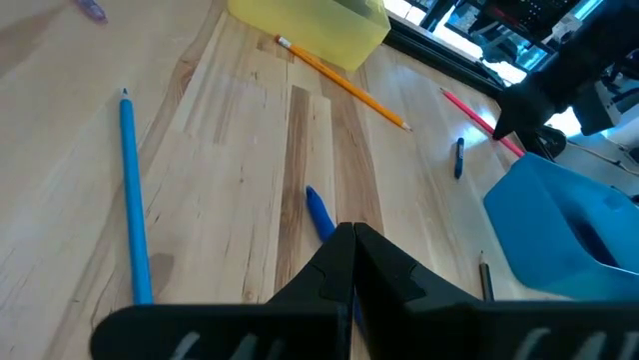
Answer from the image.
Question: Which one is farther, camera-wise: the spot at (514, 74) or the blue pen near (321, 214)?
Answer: The spot at (514, 74) is the farther one.

